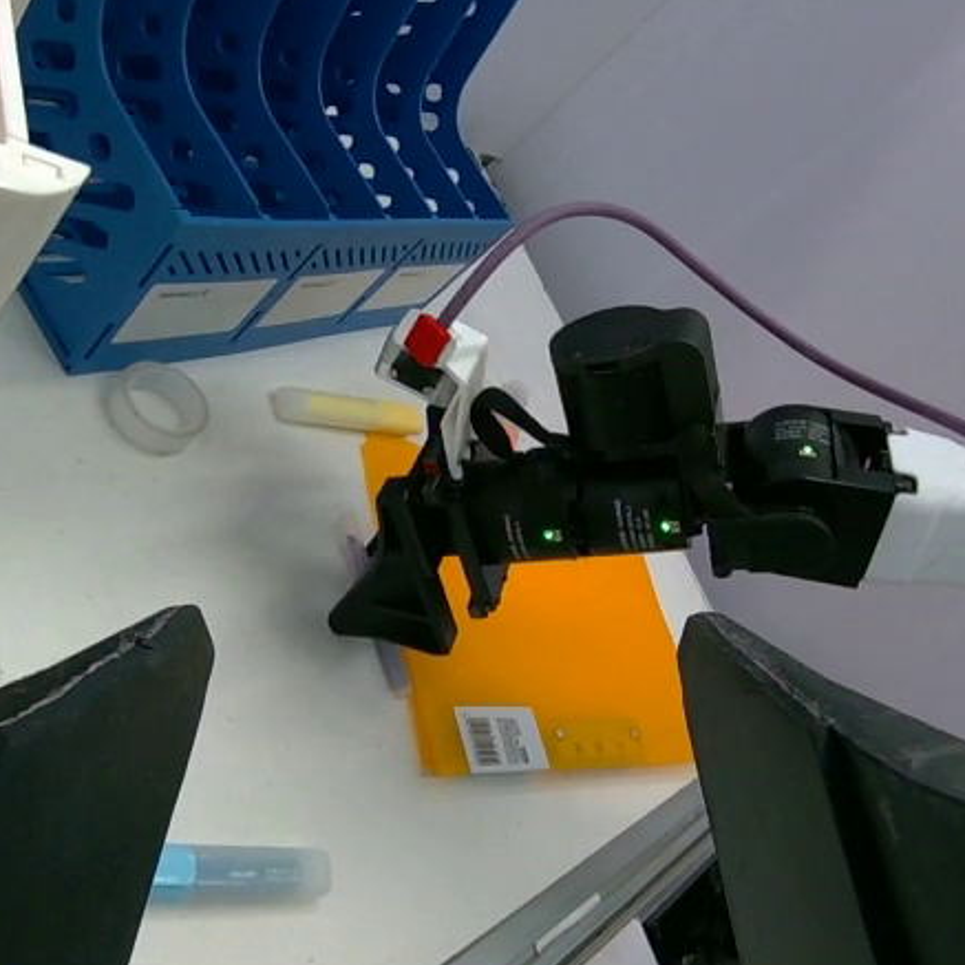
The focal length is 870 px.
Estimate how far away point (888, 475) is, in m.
0.371
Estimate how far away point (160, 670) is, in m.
0.129
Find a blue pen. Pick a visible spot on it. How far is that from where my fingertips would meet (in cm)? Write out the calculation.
Where the fingertips would meet: pixel (439, 627), depth ≈ 14.9 cm
Blue pen: pixel (195, 873), depth ≈ 36.9 cm
Forward = object depth - fingertip depth = 36.9 - 14.9 = 22.0 cm
Right of the fingertips ≈ -11.3 cm
Down from the fingertips ≈ 13.0 cm
Distance = sqrt(forward^2 + right^2 + down^2) = sqrt(22.0^2 + (-11.3)^2 + 13.0^2) = 27.9 cm
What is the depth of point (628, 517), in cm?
41.7
